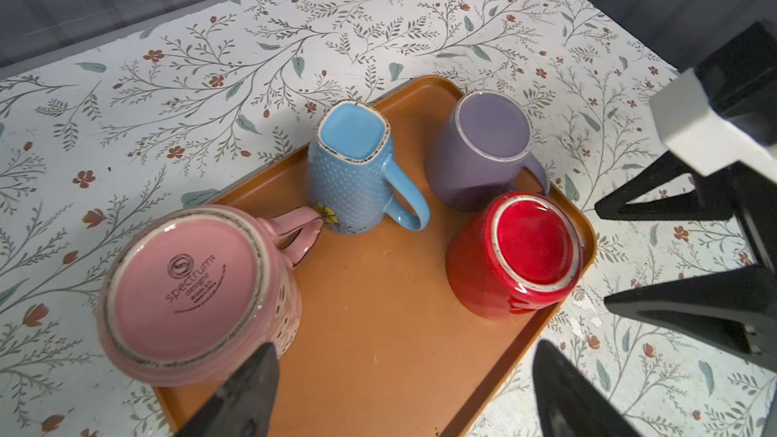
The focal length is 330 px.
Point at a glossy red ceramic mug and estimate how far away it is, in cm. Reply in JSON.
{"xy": [516, 252], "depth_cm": 24.2}
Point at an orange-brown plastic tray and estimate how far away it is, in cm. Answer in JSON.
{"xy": [396, 364], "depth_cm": 27.2}
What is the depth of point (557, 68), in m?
0.474
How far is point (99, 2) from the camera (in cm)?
37.4
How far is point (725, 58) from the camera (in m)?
0.128
